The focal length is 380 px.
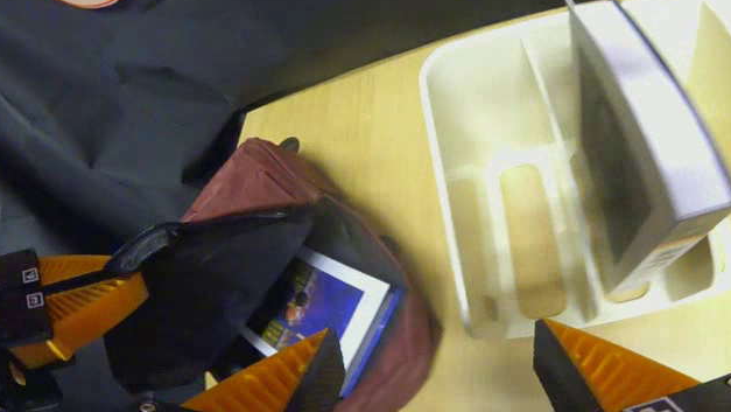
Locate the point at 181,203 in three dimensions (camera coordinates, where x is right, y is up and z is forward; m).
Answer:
(-0.357, -0.001, 0.661)

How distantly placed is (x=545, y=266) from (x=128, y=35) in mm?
684

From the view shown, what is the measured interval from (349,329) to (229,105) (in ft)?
1.845

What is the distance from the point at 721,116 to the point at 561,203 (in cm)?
19.1

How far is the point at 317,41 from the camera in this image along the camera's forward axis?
498mm

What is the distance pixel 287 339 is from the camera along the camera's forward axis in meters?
0.395

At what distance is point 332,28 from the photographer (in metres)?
0.471

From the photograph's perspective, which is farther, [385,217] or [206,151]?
[206,151]

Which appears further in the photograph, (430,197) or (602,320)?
(430,197)

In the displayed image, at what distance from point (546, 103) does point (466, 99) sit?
87 mm

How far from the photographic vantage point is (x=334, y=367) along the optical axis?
0.139 meters

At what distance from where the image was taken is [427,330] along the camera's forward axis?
0.345 meters

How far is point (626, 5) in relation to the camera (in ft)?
0.606

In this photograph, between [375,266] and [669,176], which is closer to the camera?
[669,176]

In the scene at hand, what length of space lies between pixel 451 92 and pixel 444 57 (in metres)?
0.039

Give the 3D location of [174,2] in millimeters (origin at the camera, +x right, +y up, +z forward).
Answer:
(-273, 298, 389)

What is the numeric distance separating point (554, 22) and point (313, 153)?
433 mm

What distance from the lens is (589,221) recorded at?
1.009 feet

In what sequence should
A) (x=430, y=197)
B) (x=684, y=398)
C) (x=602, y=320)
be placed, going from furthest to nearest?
(x=430, y=197) → (x=602, y=320) → (x=684, y=398)

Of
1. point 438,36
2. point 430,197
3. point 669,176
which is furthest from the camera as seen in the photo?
point 438,36

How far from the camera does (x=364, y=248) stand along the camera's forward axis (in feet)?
1.282

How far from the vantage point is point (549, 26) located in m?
0.218

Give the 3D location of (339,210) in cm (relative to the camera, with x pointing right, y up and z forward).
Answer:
(-2.8, -0.6, 40.2)
